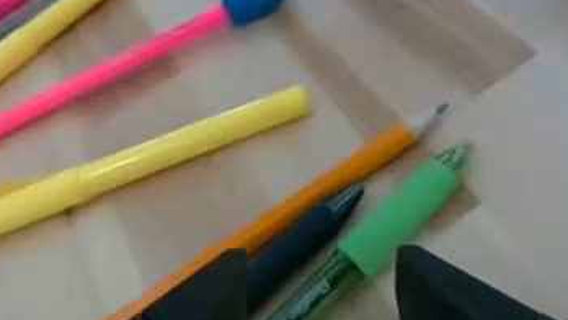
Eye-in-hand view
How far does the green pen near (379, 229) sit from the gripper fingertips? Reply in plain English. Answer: About 0.029 metres straight-line.
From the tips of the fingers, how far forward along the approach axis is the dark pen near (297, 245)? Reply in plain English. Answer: 0.029 metres along the approach axis.
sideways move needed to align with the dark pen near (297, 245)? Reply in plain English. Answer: For the dark pen near (297, 245): 0.005 metres left.
